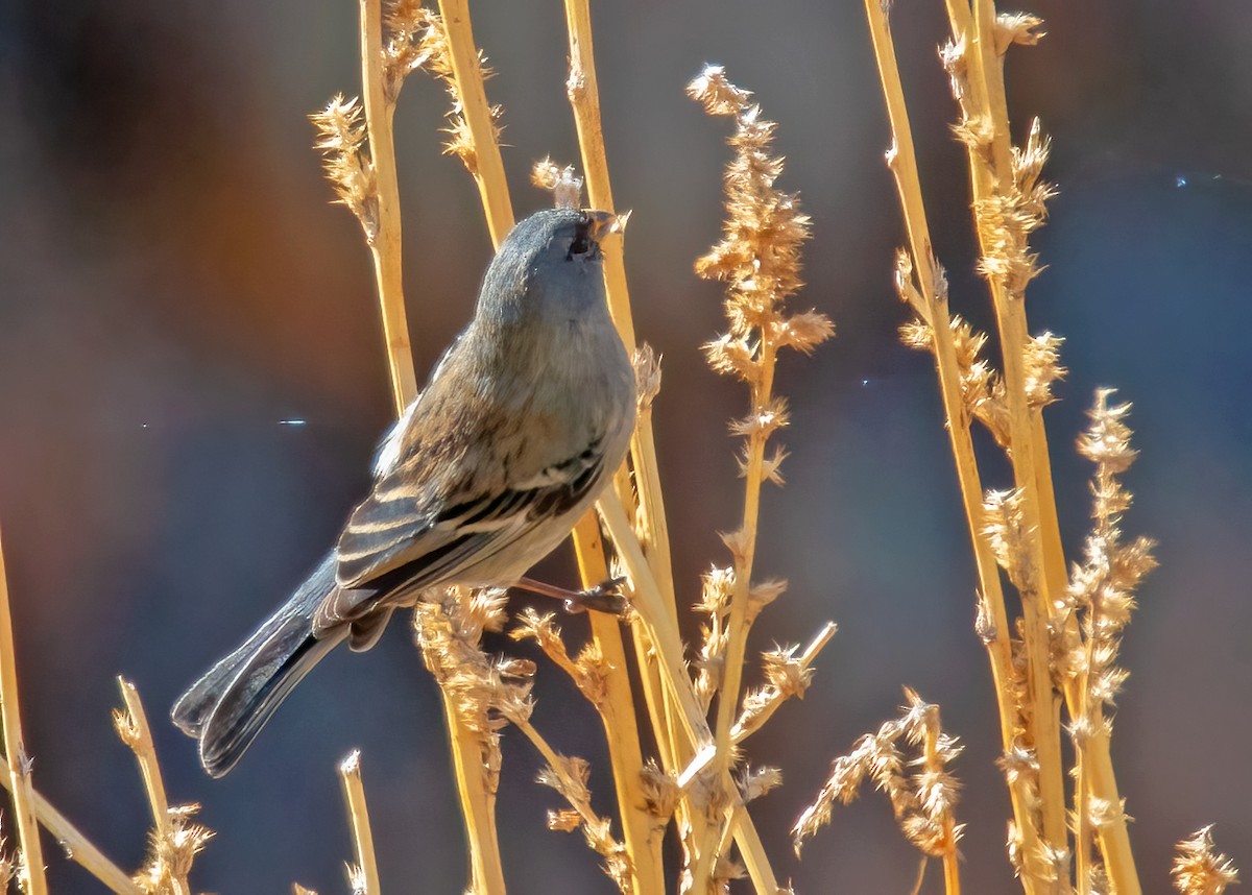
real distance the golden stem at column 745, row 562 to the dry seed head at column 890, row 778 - 4.7cm.
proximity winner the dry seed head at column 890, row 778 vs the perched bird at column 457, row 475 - The dry seed head.
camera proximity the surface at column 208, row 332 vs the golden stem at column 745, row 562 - The golden stem at column 745, row 562.
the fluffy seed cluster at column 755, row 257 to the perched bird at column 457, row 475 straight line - 11.7cm.
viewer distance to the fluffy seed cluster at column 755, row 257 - 31.9cm.
